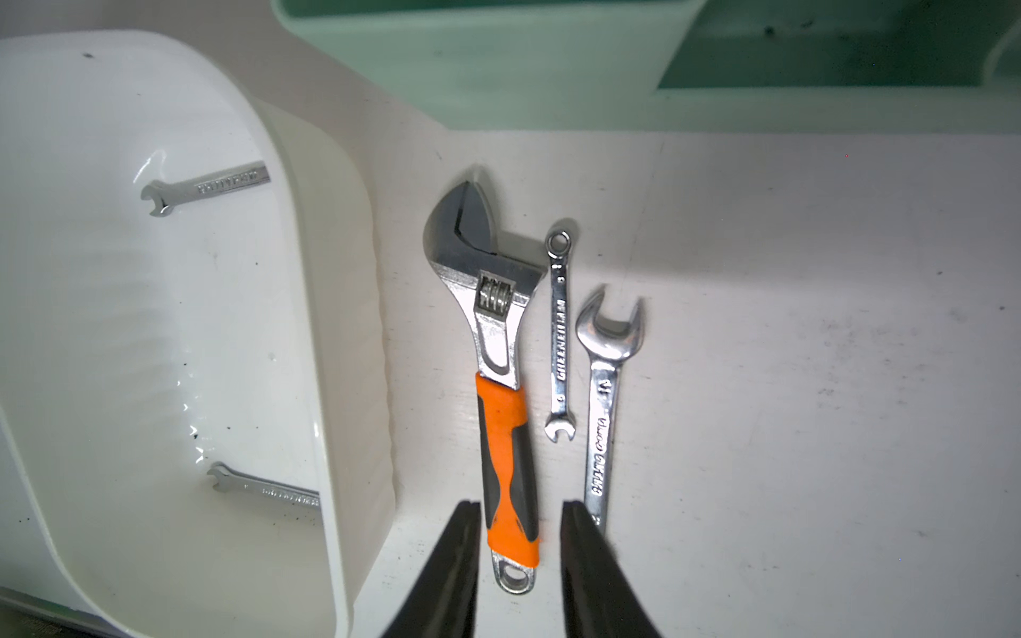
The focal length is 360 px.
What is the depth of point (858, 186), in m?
0.133
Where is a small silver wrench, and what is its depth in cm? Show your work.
Pixel: (558, 240)
Edge pixels: (559, 227), (559, 431)
Span in pixels = 431 - 227 = 204 px
Real span ≈ 9.2 cm
Distance from the camera = focal length · real span / span in pixels = 360 · 9.2 / 204 = 16.2 cm
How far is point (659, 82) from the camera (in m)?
0.092
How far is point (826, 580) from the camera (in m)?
0.174
